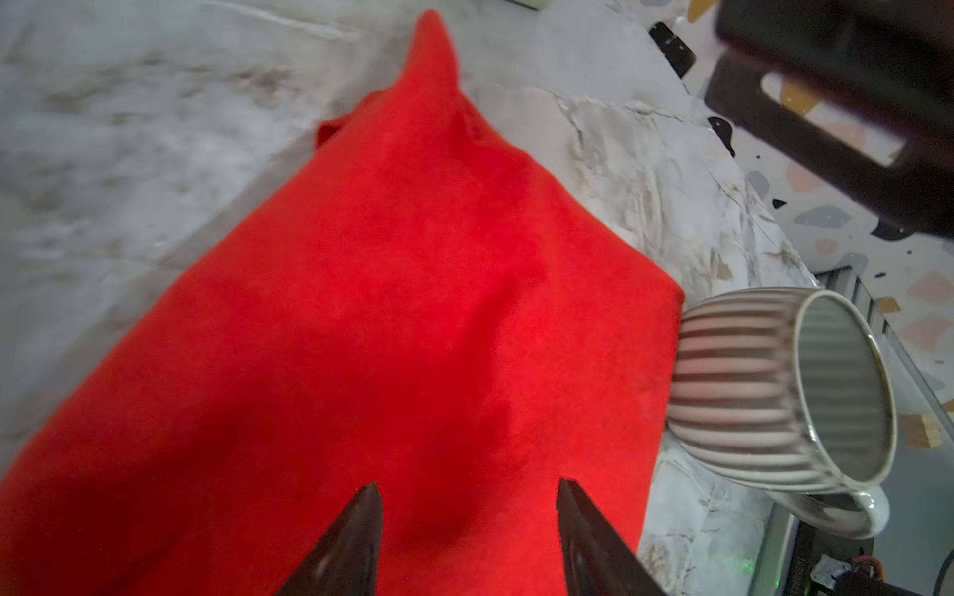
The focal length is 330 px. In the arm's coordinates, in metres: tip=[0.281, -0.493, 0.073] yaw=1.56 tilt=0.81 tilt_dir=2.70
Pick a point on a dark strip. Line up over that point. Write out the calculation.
Dark strip: pixel (801, 565)
Where the gripper would land: (425, 477)
Gap right in the picture: about 0.271 m
Gap up in the picture: about -0.075 m
Picture right, in the arm's axes = (cos(yaw), sin(yaw)) = (cos(1.56), sin(1.56)) = (0.011, 1.000)
Picture up, in the arm's axes = (-sin(yaw), cos(yaw)) = (-1.000, 0.011)
Move = gap right * picture right + gap up * picture up = 0.271 * (0.011, 1.000) + (-0.075) * (-1.000, 0.011) = (0.078, 0.270) m
Target = tip + move = (0.281, -0.493) + (0.078, 0.270) = (0.359, -0.223) m
Length of the move = sqrt(0.078^2 + 0.270^2) = 0.281 m
Lined up before moving (within 0.02 m)? 0.281 >= 0.02, so no
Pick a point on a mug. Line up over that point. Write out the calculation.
Mug: pixel (764, 393)
Where the gripper would land: (425, 477)
Gap right in the picture: about 0.144 m
Gap up in the picture: about 0.030 m
Picture right, in the arm's axes = (cos(yaw), sin(yaw)) = (cos(1.56), sin(1.56)) = (0.011, 1.000)
Picture up, in the arm's axes = (-sin(yaw), cos(yaw)) = (-1.000, 0.011)
Move = gap right * picture right + gap up * picture up = 0.144 * (0.011, 1.000) + 0.030 * (-1.000, 0.011) = (-0.028, 0.144) m
Target = tip + move = (0.281, -0.493) + (-0.028, 0.144) = (0.253, -0.349) m
Length of the move = sqrt((-0.028)^2 + 0.144^2) = 0.147 m
Lined up before moving (within 0.02 m)? 0.147 >= 0.02, so no
